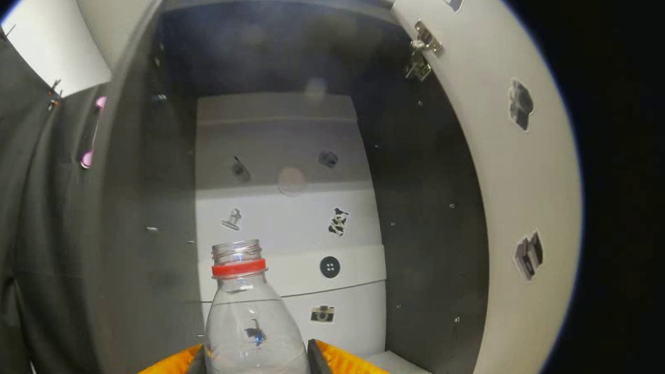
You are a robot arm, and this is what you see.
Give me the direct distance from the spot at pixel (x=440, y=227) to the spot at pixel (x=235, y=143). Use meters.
0.391 meters

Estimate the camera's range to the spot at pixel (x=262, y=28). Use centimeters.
32.8 centimeters

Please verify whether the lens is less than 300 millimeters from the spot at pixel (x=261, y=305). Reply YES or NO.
YES

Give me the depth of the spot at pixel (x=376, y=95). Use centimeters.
49.0 centimeters

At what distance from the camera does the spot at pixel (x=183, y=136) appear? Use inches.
14.6 inches

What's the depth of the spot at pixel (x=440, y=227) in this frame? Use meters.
0.347 meters

